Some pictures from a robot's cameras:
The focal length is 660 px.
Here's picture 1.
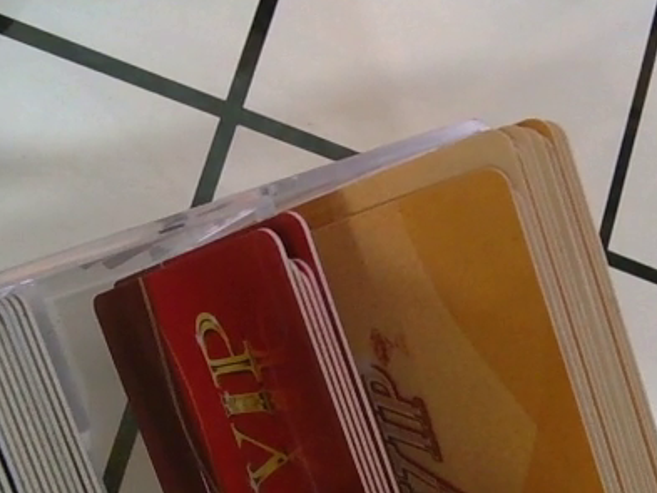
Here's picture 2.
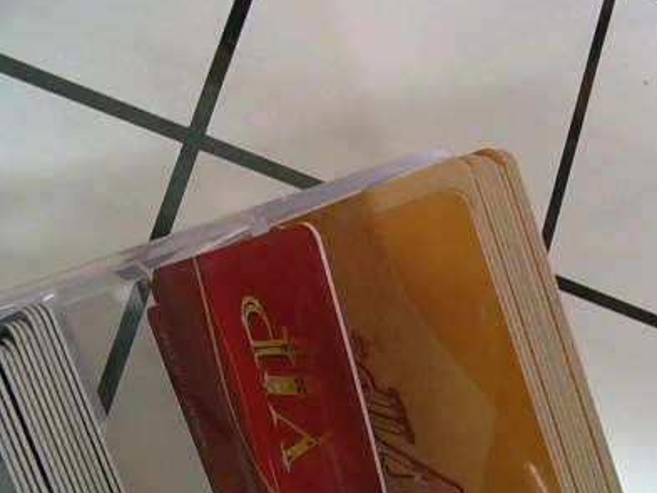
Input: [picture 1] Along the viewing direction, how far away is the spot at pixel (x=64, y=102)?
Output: 143 millimetres
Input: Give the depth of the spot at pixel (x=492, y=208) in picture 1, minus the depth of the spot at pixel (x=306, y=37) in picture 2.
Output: -89 millimetres
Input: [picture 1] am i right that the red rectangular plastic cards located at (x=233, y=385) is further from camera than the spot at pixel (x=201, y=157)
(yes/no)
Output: No
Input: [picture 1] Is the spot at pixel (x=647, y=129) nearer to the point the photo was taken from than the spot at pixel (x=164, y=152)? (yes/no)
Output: No
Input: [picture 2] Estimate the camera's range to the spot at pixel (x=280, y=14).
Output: 171 millimetres
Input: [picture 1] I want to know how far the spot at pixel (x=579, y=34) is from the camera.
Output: 173 millimetres
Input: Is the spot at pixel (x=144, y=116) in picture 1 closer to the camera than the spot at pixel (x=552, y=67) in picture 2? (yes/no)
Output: Yes
